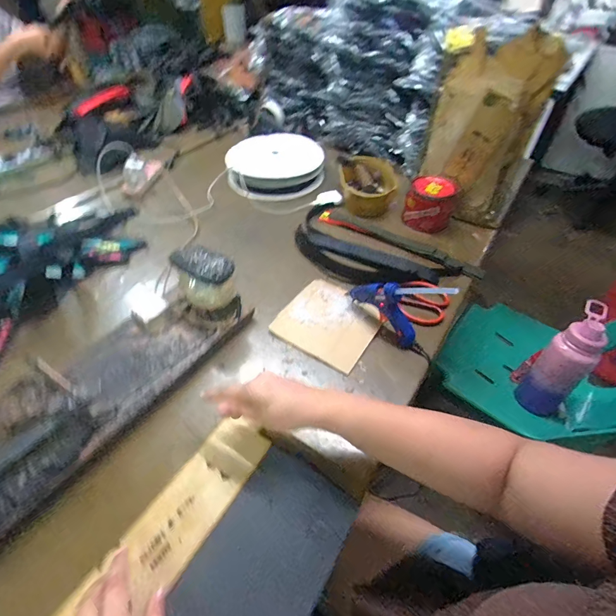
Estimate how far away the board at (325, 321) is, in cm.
61.2
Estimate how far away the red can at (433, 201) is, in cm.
79.1
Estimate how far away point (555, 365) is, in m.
0.738
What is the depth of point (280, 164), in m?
0.911
